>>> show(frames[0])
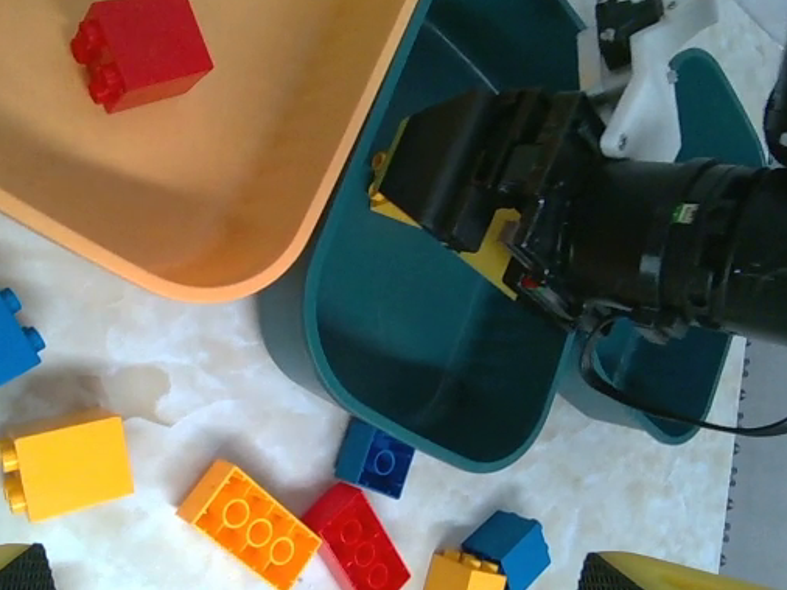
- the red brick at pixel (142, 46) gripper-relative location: left: 6.5 cm, up: 7.6 cm and forward: 18.7 cm
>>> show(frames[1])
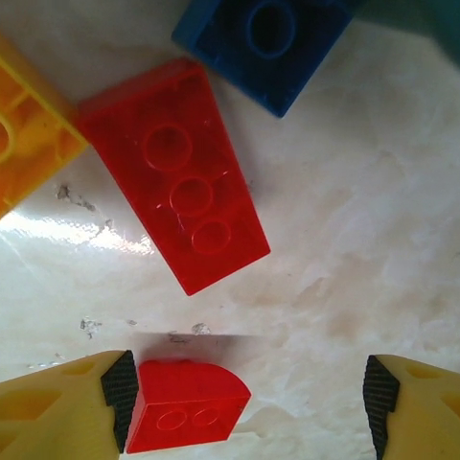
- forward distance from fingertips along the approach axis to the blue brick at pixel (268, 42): 3.8 cm
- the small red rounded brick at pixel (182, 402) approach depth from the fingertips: 3.6 cm
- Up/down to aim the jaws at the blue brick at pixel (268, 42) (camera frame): up
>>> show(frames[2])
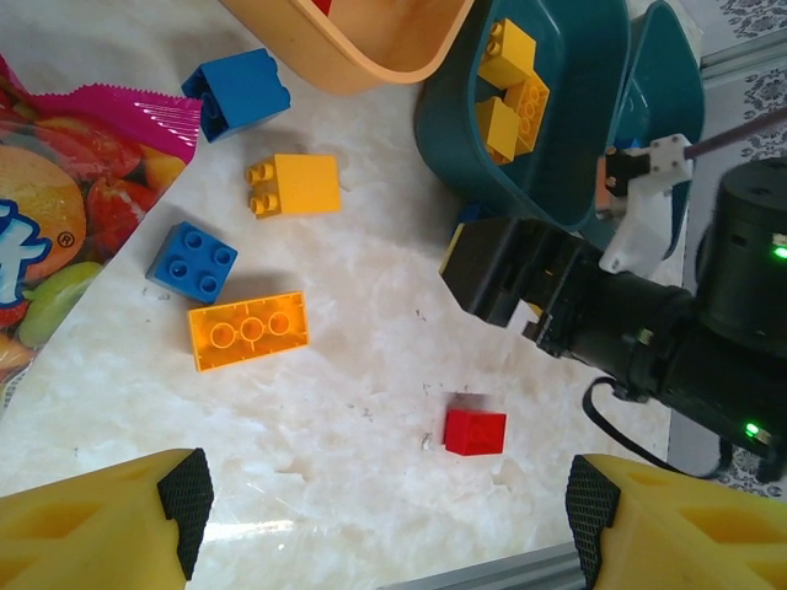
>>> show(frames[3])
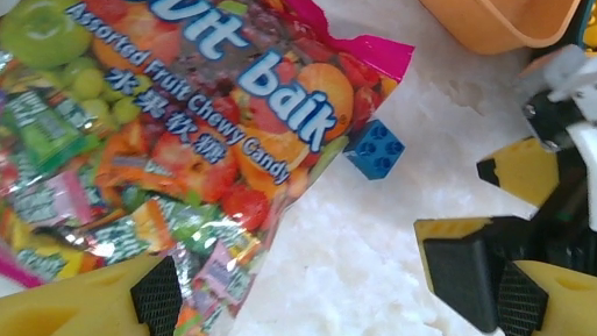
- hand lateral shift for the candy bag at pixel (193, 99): left: 7.7 cm
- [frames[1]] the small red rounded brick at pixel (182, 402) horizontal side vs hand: left
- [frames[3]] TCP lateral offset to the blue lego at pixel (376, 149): right: 2.6 cm
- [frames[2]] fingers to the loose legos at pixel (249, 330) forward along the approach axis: 15.6 cm
